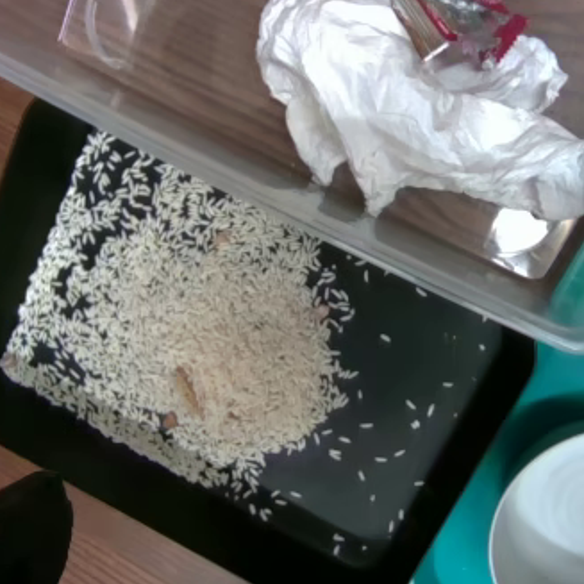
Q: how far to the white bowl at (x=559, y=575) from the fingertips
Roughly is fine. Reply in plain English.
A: I'd put it at 11 inches.
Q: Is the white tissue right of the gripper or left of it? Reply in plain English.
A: From what I can see, right.
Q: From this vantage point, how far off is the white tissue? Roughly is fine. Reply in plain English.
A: About 10 inches.
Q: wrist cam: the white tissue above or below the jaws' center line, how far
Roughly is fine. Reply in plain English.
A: 1 inch up relative to the gripper axis.
